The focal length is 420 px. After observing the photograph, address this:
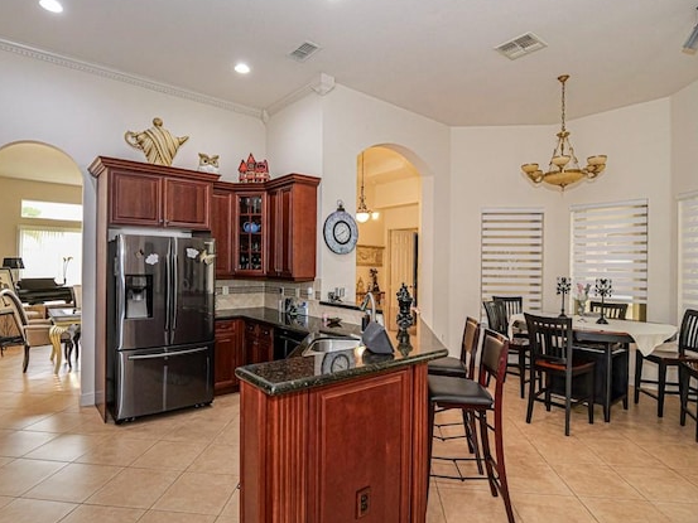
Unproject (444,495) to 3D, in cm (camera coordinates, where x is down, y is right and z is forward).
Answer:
(150, 61, 268)

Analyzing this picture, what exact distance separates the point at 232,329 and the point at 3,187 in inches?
311

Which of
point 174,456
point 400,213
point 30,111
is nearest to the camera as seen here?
point 174,456

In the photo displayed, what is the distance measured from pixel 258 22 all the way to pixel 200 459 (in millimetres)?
3484

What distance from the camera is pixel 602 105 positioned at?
5.23 metres

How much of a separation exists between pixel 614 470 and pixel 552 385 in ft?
4.41

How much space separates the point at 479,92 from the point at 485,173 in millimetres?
1410

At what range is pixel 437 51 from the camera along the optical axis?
12.8 feet

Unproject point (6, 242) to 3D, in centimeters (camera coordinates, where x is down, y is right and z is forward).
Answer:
(-42, -753, 893)

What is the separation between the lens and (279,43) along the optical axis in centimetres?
375

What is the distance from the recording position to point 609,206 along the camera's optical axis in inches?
215

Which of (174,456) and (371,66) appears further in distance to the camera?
(371,66)

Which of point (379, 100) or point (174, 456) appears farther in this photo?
point (379, 100)

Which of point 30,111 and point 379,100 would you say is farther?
point 379,100

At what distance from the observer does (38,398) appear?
4295mm

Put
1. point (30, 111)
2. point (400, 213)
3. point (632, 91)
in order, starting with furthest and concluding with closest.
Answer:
point (400, 213), point (632, 91), point (30, 111)

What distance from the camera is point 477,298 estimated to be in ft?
19.7

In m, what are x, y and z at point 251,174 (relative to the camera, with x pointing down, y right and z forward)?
(-1.01, -1.13, 4.81)

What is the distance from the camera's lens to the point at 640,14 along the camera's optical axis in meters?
3.33

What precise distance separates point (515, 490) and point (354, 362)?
1743 mm

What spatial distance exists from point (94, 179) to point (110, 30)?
4.51 ft

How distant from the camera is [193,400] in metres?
4.01

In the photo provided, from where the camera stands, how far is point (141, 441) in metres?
3.34
